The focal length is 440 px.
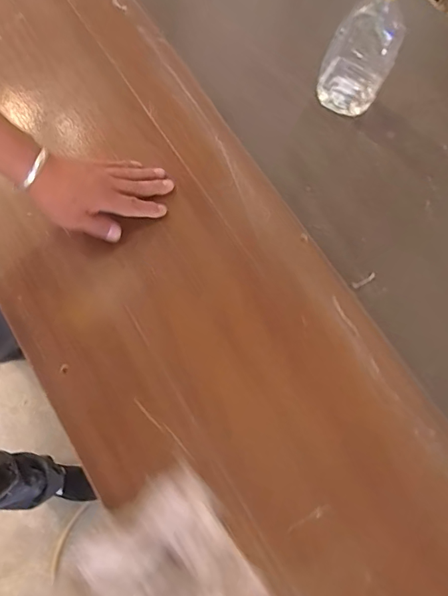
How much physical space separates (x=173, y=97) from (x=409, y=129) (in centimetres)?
39.7

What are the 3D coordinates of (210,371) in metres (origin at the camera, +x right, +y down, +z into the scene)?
(-0.018, 0.091, 0.513)

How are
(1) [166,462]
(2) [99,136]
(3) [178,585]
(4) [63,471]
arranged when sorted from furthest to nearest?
1. (4) [63,471]
2. (2) [99,136]
3. (1) [166,462]
4. (3) [178,585]

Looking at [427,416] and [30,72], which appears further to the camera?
[30,72]

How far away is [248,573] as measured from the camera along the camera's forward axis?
0.416 metres

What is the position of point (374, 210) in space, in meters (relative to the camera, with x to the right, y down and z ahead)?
(0.226, -0.124, 0.731)

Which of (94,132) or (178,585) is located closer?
(178,585)

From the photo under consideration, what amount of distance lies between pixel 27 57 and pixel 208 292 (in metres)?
0.425

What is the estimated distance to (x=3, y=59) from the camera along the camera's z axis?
2.143 ft

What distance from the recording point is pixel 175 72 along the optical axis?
662mm

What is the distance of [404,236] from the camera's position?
0.728 meters

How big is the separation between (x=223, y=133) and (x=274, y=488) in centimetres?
45.6

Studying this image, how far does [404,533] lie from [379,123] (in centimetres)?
63.0

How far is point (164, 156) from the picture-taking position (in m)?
0.620

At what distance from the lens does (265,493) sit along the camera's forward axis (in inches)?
18.22

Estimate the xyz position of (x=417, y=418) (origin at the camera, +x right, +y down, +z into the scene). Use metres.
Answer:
(0.217, 0.143, 0.512)

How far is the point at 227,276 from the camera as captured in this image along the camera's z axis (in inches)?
22.11

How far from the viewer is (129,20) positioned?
686 mm

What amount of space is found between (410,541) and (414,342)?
0.966ft

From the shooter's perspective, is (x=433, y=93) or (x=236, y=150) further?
(x=433, y=93)

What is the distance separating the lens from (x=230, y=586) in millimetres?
406

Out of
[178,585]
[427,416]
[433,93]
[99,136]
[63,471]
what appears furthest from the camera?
[63,471]

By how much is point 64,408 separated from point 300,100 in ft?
2.056
